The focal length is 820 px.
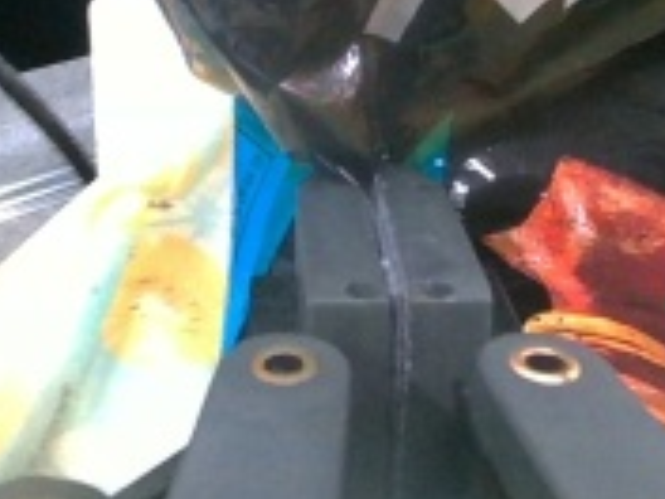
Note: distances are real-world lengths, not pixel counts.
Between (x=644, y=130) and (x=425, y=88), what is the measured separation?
0.132ft

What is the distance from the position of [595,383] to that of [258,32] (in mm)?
61

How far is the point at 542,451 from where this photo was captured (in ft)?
0.221

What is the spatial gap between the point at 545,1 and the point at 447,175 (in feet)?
0.100

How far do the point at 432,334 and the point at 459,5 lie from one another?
0.198ft

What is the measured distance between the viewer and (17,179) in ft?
4.967

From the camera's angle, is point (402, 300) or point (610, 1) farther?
point (610, 1)

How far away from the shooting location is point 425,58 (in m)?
0.128

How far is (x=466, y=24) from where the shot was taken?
126mm

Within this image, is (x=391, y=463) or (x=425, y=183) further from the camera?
(x=425, y=183)

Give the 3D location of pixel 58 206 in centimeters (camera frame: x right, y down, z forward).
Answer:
(-49.0, -7.8, 144.1)

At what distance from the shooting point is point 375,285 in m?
0.088

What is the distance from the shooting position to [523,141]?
13.6 cm

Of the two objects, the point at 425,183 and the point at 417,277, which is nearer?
the point at 417,277

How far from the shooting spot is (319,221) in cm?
10.2

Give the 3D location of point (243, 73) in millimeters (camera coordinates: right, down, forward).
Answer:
(-12, -24, 112)

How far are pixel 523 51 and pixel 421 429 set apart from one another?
0.067 m

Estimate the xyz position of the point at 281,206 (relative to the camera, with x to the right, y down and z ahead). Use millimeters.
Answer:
(-8, -7, 128)

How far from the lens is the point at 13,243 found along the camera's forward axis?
54.90 inches

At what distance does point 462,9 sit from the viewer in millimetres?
125
